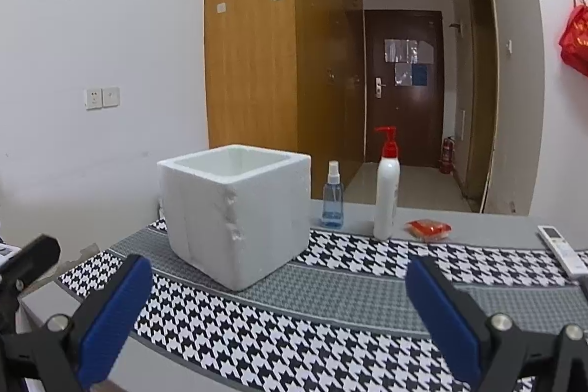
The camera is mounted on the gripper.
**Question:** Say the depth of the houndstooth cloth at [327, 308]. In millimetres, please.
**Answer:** 359 millimetres or so.

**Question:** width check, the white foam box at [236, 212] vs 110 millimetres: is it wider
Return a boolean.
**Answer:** True

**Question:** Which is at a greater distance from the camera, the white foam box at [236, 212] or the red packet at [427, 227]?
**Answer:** Looks like the red packet.

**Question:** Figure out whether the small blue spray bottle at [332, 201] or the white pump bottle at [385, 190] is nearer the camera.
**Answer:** That would be the white pump bottle.

